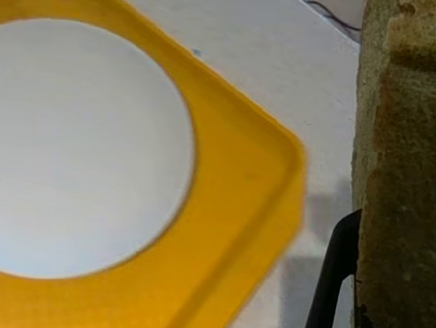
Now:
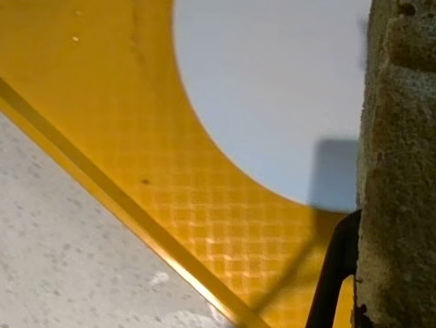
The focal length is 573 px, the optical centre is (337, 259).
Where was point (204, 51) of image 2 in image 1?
out of view
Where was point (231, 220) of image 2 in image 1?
out of view
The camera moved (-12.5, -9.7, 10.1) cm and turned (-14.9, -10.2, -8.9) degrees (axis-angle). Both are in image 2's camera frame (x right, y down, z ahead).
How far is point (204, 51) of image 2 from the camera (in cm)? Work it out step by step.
Match in image 1: out of view, so can't triangulate
Depth ≈ 31.6 cm
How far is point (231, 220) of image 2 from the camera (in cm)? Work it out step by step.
Match in image 1: out of view, so can't triangulate
Depth ≈ 34.5 cm
